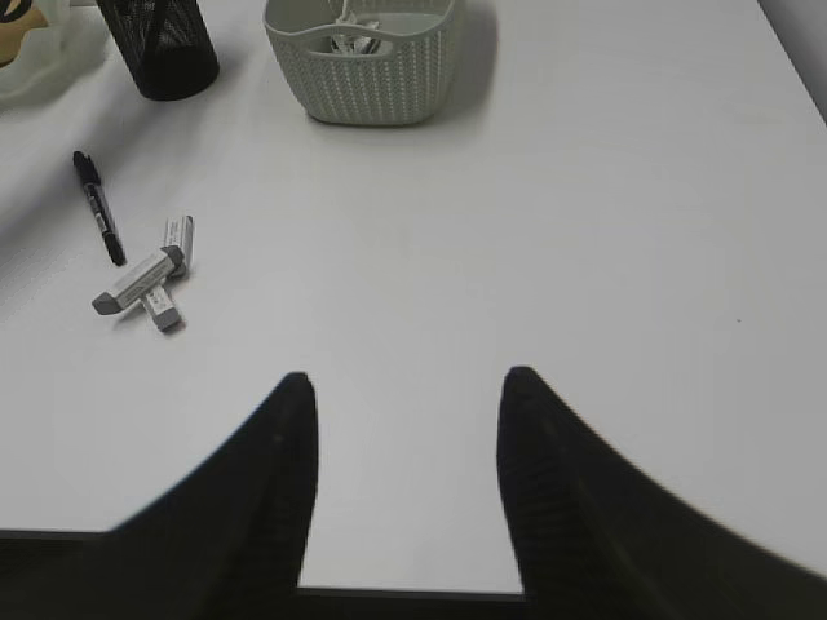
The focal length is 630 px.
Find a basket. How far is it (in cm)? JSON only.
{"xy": [397, 84], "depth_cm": 48.8}
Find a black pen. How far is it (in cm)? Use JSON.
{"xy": [91, 180], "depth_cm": 50.7}
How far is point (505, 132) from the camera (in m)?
0.512
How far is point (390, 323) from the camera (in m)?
0.404
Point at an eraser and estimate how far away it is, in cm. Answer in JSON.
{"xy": [168, 258], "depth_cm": 42.7}
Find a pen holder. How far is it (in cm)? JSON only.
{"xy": [162, 38], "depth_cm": 54.8}
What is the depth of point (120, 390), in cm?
39.1
